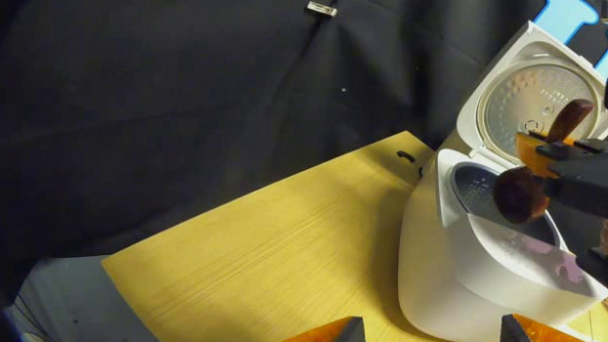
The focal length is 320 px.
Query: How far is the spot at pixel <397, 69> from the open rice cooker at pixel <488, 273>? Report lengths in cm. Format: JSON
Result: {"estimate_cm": 73.8}
